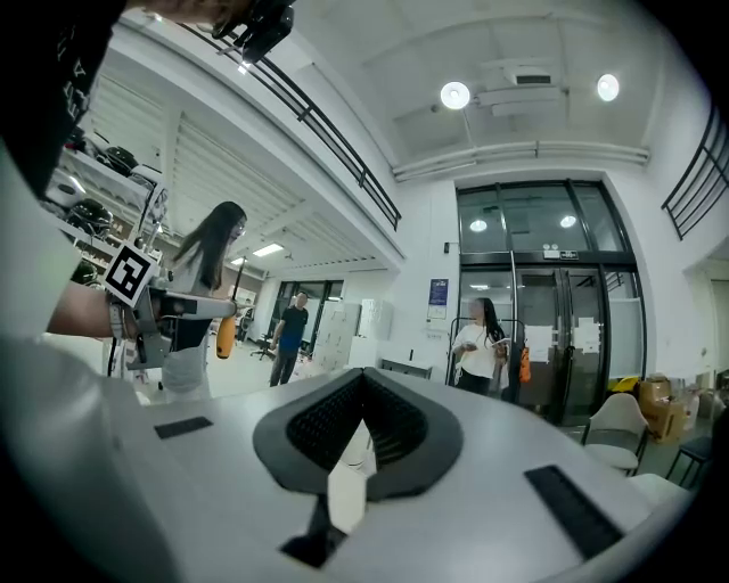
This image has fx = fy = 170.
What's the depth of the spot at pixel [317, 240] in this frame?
10.6 feet
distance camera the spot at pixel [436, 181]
11.2 feet
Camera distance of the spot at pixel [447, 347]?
7.6 feet
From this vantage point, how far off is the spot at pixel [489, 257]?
8.4 feet
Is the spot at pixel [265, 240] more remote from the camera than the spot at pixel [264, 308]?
no
